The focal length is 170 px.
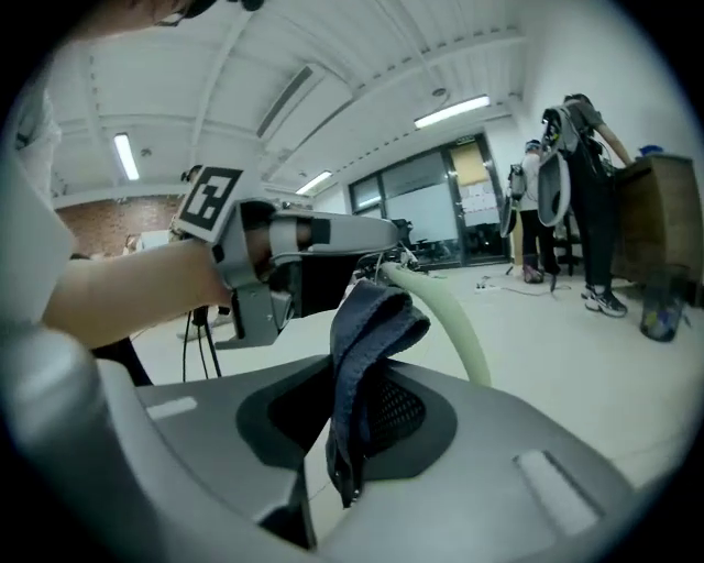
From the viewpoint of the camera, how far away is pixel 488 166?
7.281 ft

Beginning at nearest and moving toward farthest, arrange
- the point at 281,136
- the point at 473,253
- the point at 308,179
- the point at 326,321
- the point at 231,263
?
the point at 231,263
the point at 326,321
the point at 281,136
the point at 473,253
the point at 308,179

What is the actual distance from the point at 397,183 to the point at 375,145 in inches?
38.23

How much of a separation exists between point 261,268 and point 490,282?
1.95 meters

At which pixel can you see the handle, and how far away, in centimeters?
(461, 329), 9.4 centimeters

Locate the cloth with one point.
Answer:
(374, 320)

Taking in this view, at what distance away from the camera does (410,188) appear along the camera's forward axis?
332.0 centimetres

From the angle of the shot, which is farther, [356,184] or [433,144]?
[356,184]

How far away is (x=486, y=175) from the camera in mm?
2291

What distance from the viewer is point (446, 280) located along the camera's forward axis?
191.3 cm

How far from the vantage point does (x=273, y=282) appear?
0.12 metres

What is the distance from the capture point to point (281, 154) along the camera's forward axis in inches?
109.70

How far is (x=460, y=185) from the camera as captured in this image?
2.65 metres

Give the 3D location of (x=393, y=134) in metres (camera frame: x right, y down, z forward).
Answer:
(0.791, -2.852, 2.709)

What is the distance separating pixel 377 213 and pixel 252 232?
415.6cm

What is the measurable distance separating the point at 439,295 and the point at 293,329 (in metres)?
1.27

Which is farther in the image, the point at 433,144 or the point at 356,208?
the point at 356,208

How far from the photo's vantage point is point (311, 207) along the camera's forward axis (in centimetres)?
491.3

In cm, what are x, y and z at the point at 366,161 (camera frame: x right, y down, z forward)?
(30.4, -271.8, 346.6)
